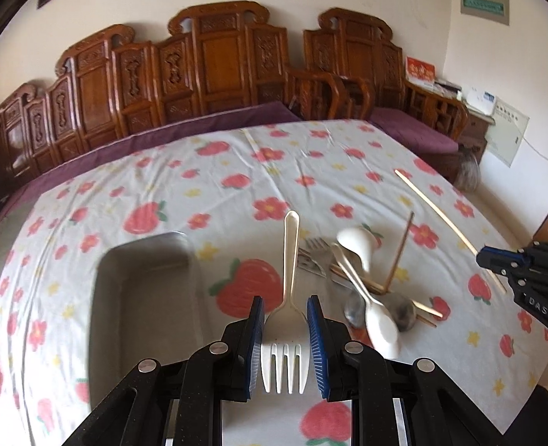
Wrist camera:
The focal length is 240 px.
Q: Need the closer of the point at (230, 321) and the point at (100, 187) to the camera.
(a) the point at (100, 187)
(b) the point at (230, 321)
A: b
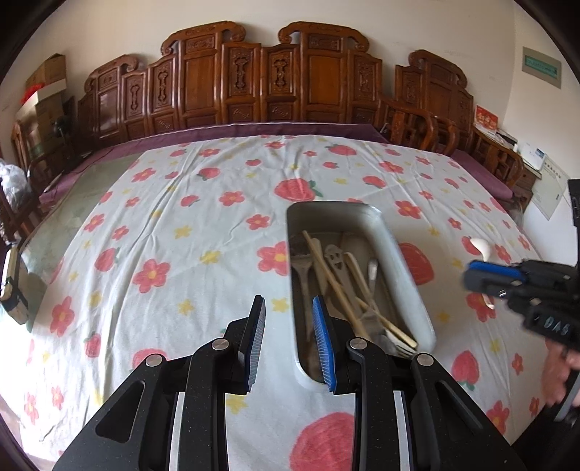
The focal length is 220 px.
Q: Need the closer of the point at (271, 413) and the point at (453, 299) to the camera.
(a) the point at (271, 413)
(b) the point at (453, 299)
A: a
